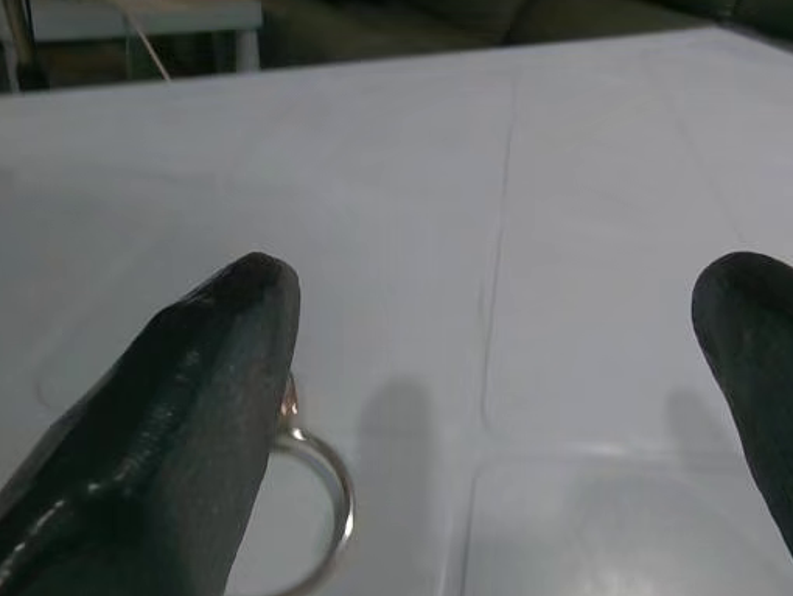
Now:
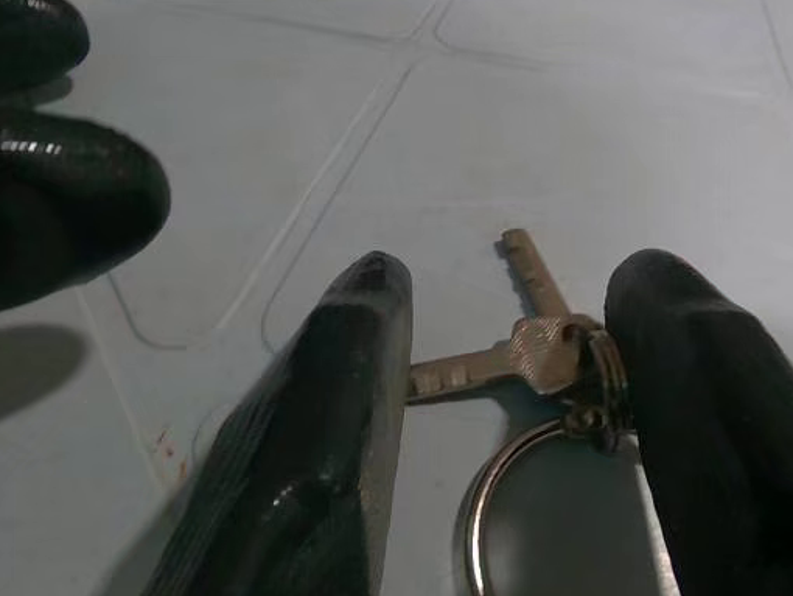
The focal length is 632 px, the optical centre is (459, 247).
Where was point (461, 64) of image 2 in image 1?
[254, 187]
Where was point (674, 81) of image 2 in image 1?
[419, 196]
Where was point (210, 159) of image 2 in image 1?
[38, 257]
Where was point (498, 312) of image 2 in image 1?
hidden
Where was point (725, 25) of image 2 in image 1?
[475, 155]
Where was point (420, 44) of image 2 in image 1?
[226, 172]
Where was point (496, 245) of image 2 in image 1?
hidden
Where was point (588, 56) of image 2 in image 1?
[358, 179]
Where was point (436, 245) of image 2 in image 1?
hidden
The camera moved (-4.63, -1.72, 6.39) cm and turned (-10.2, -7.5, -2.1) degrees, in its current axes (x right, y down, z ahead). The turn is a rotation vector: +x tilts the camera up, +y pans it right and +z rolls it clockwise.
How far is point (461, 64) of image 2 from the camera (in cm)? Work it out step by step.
Match in image 1: (254, 187)
Lens distortion: small
Corrected for the turn = (254, 187) rotated by (10.2, 7.5, 2.1) degrees = (341, 68)
Parallax in x = 341 - 461 = -120 px
Pixels from centre = 341 - 459 = -118 px
Depth = (focal length * move right - pixels from centre * move ahead) / parallax = (632 * (-4.63) - (-118) * 6.39) / (-120) = (-2926.16 - (-754.02)) / (-120) = -2172.14 / (-120) = 18.1 cm
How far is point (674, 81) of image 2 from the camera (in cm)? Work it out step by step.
Match in image 1: (419, 196)
Lens distortion: small
Corrected for the turn = (419, 196) rotated by (10.2, 7.5, 2.1) degrees = (506, 80)
Parallax in x = 506 - 674 = -168 px
Pixels from centre = 506 - 459 = 47 px
Depth = (focal length * move right - pixels from centre * move ahead) / parallax = (632 * (-4.63) - 47 * 6.39) / (-168) = (-2926.16 - 300.33) / (-168) = -3226.49 / (-168) = 19.2 cm
